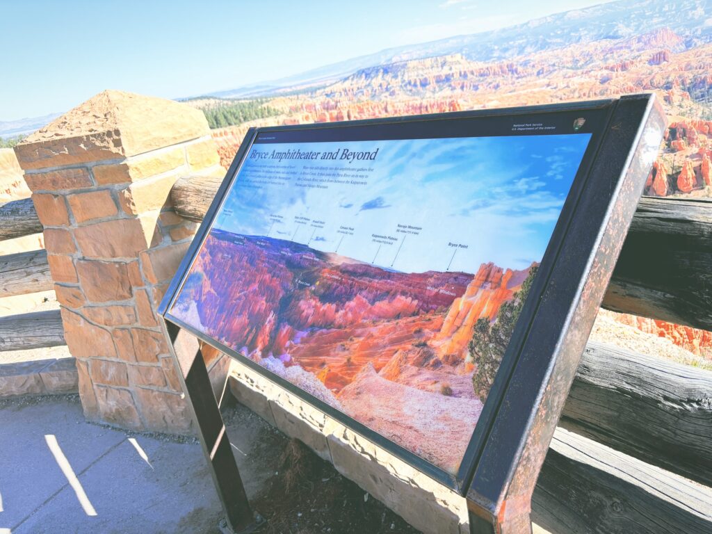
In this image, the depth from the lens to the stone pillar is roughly 1.9 m.
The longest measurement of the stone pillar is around 1.2 m.
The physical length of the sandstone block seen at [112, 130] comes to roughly 0.6 m.
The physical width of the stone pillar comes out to 0.5 m.
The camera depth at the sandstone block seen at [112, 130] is 1.7 m.
